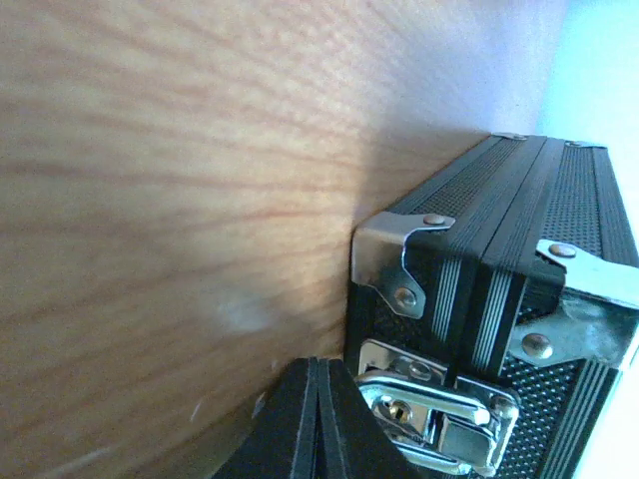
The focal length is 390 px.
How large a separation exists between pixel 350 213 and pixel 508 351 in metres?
0.050

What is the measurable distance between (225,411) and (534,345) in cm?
6.9

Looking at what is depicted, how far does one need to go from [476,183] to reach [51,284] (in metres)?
0.139

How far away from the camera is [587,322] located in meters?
0.081

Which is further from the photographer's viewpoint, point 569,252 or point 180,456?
point 569,252

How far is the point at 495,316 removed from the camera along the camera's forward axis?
0.090m

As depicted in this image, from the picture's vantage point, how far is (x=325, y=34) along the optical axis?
7.2 centimetres

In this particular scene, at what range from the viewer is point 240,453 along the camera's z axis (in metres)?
0.054

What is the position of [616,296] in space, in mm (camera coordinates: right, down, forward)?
(61, 11, 78)

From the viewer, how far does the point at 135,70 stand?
0.043m

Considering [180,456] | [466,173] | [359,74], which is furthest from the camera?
[466,173]

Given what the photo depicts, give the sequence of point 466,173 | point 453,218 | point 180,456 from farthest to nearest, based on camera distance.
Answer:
point 466,173 > point 453,218 > point 180,456

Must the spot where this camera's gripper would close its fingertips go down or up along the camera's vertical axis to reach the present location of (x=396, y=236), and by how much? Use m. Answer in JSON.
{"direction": "up", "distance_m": 0.036}

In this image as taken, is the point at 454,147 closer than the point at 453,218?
No

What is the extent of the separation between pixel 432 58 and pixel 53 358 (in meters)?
0.126

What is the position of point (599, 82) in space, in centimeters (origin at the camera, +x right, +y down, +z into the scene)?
(41.9, -23.5, 57.0)

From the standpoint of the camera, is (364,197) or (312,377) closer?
(312,377)

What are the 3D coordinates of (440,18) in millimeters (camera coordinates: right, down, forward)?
(39, -69, 120)

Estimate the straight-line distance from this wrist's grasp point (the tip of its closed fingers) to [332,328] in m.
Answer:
0.016

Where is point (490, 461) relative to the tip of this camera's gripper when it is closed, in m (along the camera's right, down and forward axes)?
(0.044, 0.022, 0.004)

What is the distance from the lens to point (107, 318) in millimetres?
48

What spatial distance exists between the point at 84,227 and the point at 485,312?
0.083m

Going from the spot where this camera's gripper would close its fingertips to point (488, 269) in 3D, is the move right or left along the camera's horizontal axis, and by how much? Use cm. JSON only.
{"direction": "right", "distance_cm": 3.8}

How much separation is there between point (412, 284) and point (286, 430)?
0.166 ft

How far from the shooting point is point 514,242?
0.097m

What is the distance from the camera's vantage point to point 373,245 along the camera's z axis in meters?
0.100

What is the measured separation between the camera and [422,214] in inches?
4.50
